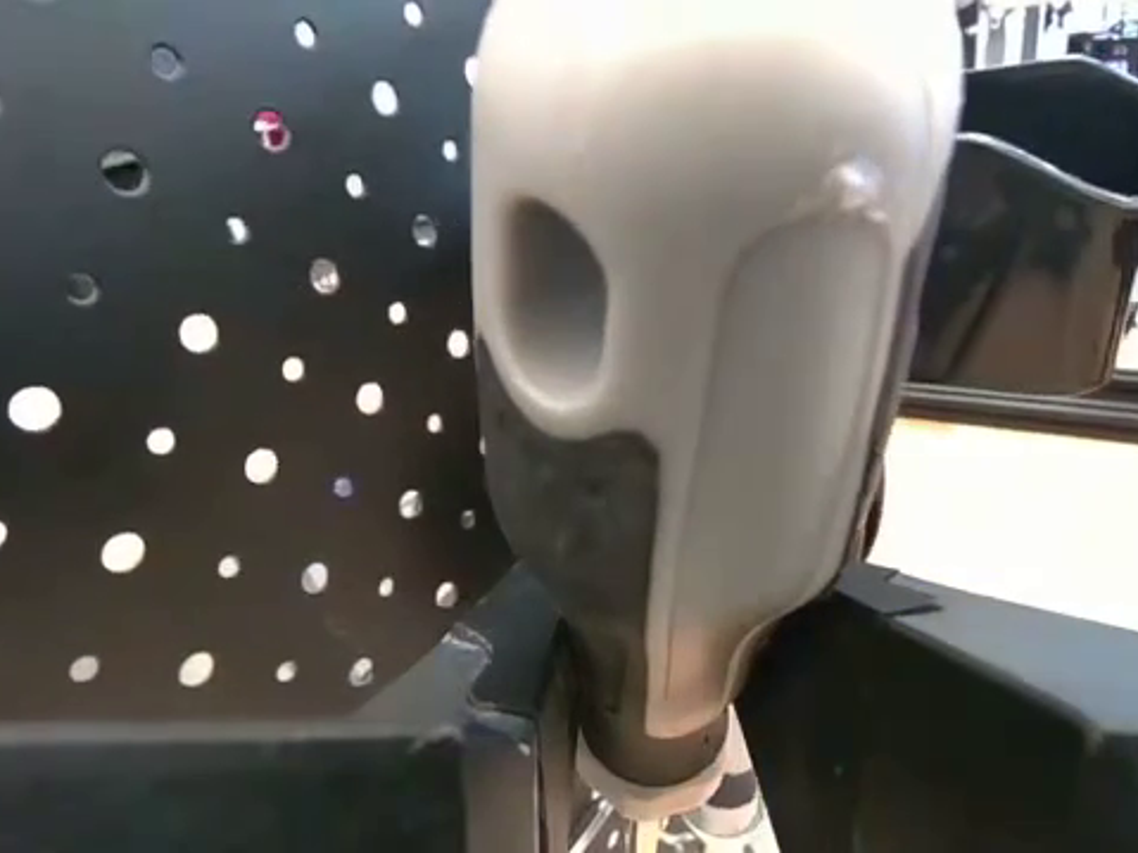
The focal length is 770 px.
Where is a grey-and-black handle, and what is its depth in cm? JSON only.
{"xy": [694, 355], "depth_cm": 5.4}
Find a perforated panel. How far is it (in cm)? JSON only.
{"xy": [110, 355], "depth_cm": 11.0}
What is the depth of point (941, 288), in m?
0.157
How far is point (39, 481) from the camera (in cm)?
10.5
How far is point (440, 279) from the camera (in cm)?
15.3
